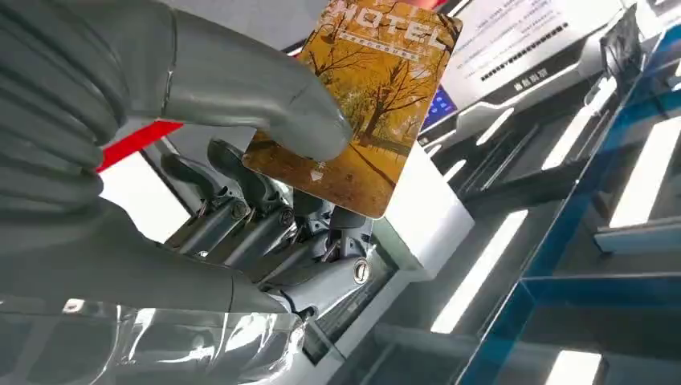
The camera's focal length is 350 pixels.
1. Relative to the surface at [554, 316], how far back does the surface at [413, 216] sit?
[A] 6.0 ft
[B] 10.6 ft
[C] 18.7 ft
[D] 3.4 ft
[A] 6.0 ft
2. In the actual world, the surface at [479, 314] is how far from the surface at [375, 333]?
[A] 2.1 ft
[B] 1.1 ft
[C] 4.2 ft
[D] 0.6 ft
[C] 4.2 ft
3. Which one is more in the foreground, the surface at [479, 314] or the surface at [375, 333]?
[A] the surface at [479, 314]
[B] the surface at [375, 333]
[A] the surface at [479, 314]
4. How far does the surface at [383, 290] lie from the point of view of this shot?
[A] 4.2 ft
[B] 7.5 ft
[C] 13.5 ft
[C] 13.5 ft
